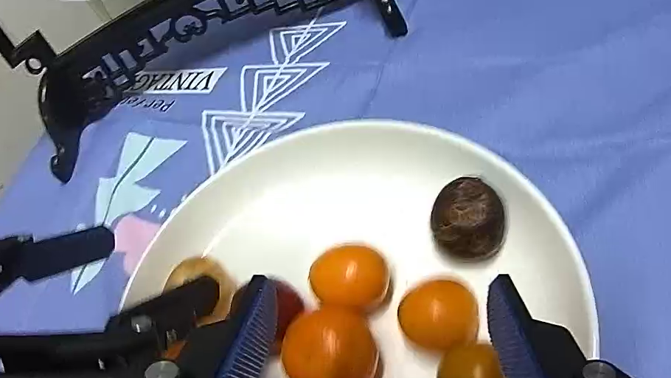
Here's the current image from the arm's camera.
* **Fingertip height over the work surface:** 9.8 cm
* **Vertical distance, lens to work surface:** 21.7 cm
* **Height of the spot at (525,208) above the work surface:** 2.7 cm
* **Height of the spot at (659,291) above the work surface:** 0.0 cm
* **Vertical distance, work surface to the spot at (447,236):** 2.7 cm
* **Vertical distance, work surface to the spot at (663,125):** 0.0 cm
